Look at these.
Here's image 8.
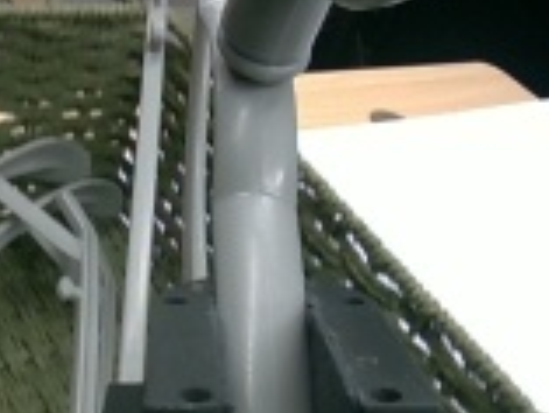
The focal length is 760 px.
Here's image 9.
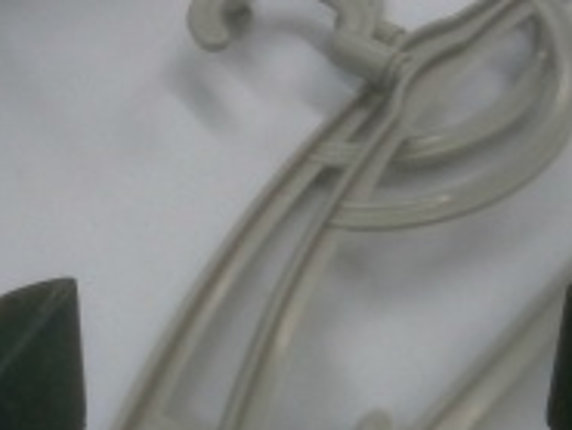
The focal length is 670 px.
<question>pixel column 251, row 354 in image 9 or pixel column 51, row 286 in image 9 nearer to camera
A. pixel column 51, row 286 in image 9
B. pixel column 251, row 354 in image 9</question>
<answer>A</answer>
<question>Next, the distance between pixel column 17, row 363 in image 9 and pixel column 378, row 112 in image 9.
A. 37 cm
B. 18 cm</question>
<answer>B</answer>
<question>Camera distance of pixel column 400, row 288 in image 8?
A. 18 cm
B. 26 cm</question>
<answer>B</answer>
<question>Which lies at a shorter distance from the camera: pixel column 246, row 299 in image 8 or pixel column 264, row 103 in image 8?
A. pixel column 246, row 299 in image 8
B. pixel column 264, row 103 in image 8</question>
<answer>A</answer>
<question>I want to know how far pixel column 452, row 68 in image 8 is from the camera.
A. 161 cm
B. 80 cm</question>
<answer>B</answer>
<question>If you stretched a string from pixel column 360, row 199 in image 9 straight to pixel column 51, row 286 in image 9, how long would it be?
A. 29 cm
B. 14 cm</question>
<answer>B</answer>
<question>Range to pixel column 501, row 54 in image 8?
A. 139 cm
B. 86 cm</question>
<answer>A</answer>
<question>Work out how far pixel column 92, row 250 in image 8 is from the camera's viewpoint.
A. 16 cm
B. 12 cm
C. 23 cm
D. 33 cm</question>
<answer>D</answer>
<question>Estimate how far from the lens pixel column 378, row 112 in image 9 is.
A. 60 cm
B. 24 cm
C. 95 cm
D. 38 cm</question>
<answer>B</answer>
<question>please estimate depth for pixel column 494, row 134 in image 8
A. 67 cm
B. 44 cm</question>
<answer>A</answer>
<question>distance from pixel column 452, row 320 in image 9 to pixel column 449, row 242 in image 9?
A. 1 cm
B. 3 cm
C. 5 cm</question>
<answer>B</answer>
